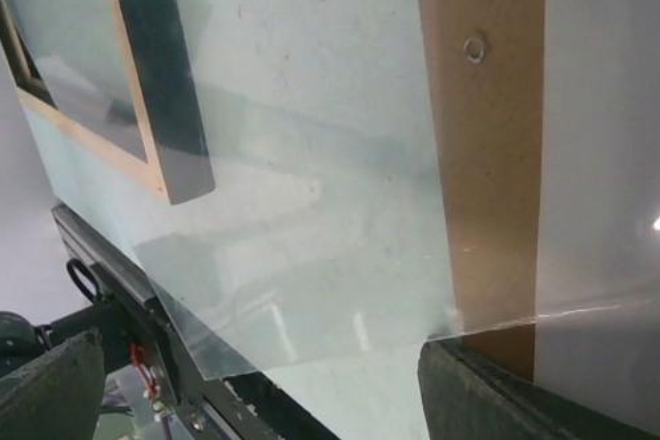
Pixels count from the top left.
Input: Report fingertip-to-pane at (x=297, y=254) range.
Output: About 2.2 inches
